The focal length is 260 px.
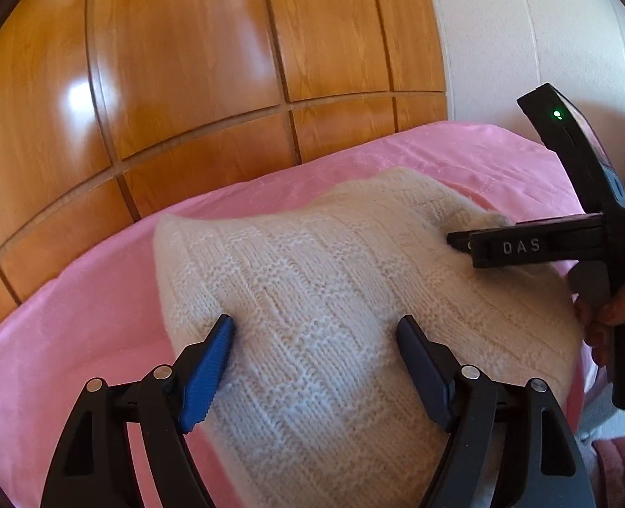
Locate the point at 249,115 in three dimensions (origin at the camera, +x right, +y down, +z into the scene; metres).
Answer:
(-0.133, -0.288, 0.484)

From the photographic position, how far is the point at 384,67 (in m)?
0.623

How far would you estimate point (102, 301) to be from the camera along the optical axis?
249mm

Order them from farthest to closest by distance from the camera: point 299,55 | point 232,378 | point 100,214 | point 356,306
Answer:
point 299,55 → point 100,214 → point 356,306 → point 232,378

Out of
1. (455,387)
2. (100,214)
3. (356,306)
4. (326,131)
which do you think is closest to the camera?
(455,387)

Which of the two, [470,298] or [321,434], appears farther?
[470,298]

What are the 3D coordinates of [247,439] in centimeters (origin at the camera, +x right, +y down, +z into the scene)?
(-2.6, 7.2, 8.2)

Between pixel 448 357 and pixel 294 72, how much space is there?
613 mm

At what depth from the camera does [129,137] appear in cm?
35.7

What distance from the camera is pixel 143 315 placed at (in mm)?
219

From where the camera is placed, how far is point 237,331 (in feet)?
0.363

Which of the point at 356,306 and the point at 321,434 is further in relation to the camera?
the point at 356,306

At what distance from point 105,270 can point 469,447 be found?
45.1 centimetres

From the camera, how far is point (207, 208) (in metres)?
0.424

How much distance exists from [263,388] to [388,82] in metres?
0.841

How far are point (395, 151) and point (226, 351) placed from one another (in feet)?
1.757

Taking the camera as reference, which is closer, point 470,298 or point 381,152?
point 470,298

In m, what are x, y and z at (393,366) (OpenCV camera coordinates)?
(0.034, 0.048, 0.100)

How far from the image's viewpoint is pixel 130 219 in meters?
0.412

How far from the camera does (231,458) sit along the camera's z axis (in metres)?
0.078

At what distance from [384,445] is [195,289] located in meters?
0.115

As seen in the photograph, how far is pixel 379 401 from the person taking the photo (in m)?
0.090

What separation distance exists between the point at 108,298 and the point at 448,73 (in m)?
1.302
